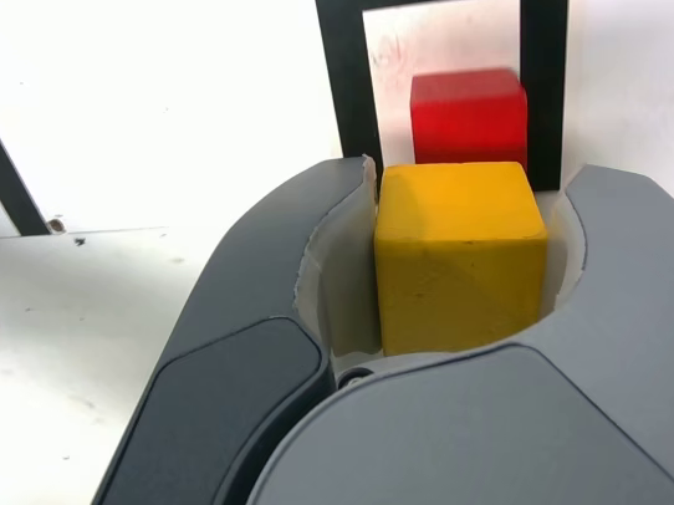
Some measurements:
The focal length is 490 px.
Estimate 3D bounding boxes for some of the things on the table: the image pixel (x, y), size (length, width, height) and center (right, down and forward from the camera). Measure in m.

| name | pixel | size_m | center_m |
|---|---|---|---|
| red cube | [458, 116] | [0.040, 0.026, 0.040] | [0.049, -0.054, 0.180] |

